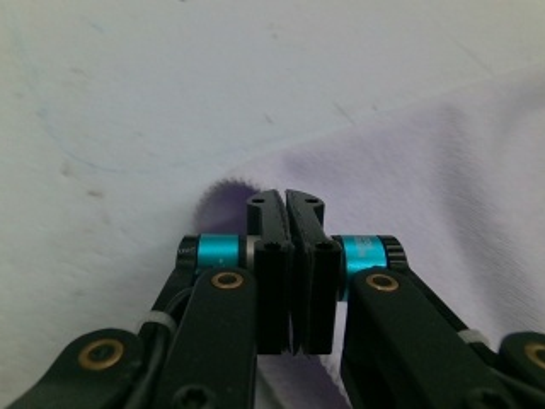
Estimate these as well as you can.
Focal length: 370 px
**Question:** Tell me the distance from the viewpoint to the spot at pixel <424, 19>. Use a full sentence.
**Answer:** In this image, the depth of the spot at pixel <424, 19> is roughly 11.4 inches.

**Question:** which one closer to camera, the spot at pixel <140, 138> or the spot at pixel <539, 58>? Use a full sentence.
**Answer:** Comparing how far the spot at pixel <140, 138> and the spot at pixel <539, 58> are from the camera, the nearer is the spot at pixel <140, 138>.

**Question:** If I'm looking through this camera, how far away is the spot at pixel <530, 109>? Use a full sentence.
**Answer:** From where the picture was taken, the spot at pixel <530, 109> is about 10.0 inches away.

